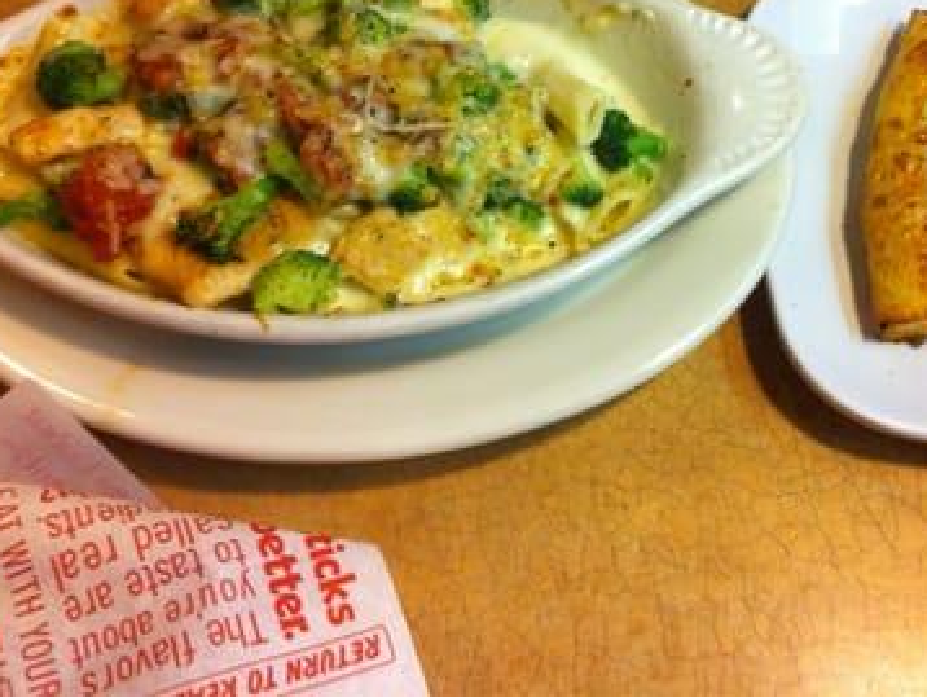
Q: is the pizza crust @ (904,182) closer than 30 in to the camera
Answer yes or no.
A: Yes.
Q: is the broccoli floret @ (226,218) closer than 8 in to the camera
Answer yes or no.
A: No.
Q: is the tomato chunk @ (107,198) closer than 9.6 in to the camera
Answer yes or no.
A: No.
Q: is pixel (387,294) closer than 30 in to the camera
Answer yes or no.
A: Yes.
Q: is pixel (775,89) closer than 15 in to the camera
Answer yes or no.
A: No.
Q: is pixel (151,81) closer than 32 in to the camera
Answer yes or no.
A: Yes.
